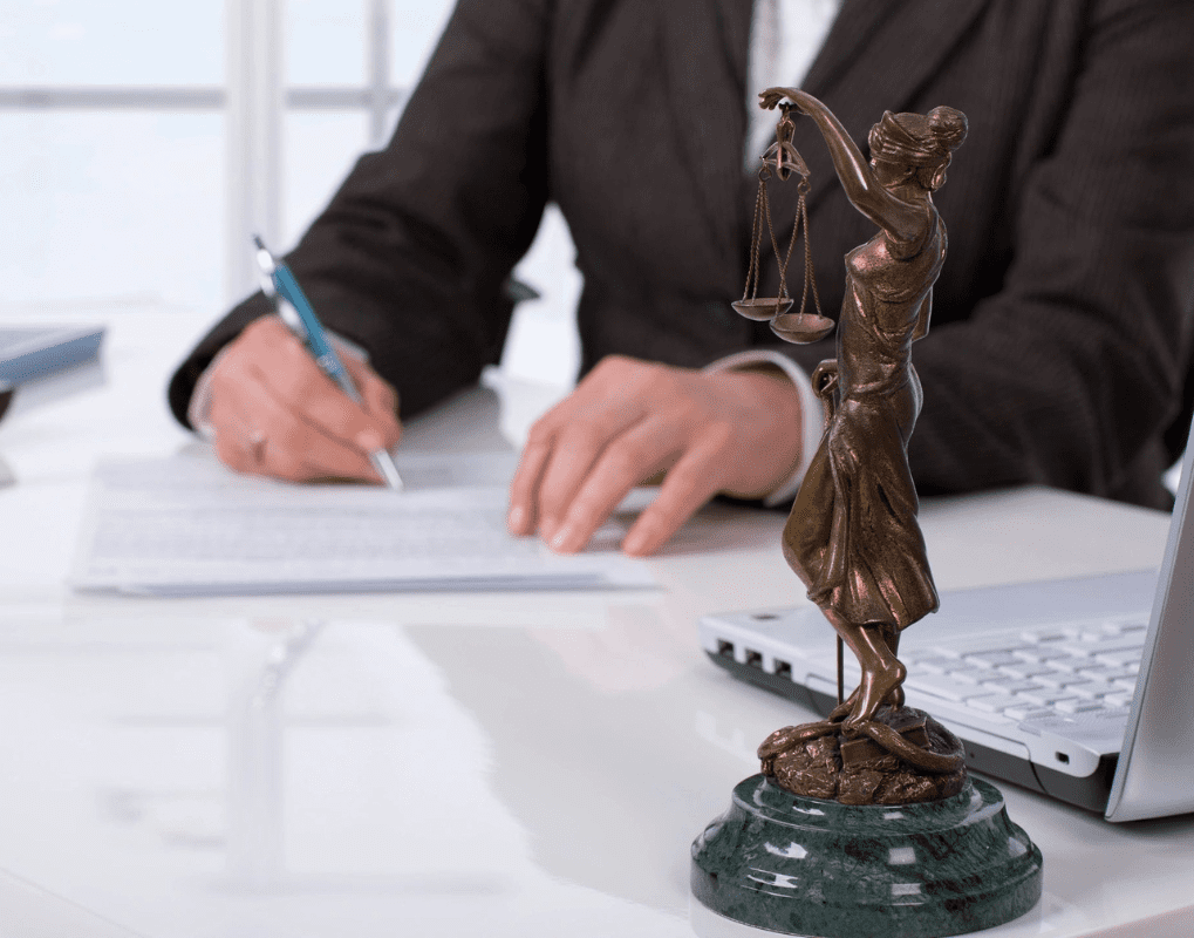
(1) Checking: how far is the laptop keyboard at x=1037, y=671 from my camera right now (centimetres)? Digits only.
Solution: 74.1
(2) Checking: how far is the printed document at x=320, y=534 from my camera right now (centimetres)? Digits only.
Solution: 101.2
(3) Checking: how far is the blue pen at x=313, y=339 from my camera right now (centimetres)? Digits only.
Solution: 118.0
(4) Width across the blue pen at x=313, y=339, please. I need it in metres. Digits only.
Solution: 0.012
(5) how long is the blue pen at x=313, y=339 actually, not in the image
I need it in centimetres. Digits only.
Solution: 15.1
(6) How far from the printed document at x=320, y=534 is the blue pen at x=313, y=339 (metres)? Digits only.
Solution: 0.194
